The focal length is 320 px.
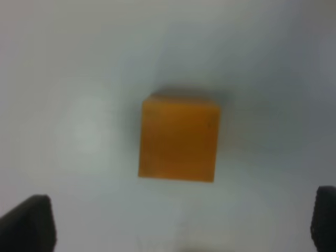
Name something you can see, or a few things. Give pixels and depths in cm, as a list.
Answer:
- orange cube (178,139): 16.6 cm

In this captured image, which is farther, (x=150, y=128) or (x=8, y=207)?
(x=8, y=207)

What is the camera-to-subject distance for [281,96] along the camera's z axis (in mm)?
212

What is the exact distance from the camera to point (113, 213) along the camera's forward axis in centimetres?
22.4

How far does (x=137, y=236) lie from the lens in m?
0.225

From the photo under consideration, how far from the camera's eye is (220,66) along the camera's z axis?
0.690 feet

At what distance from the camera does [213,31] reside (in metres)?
0.208

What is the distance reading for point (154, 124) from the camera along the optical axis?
166mm

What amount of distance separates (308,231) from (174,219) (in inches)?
3.62

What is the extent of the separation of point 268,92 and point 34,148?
0.161 m

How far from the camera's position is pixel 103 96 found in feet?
0.704

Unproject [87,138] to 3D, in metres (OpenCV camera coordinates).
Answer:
(-0.056, 0.008, 0.218)

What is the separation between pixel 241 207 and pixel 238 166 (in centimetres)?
2.8

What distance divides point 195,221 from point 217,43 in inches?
4.77

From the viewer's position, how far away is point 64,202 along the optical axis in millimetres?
224

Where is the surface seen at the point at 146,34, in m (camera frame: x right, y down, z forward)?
(-0.015, -0.060, 0.210)

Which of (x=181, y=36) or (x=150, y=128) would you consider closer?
(x=150, y=128)
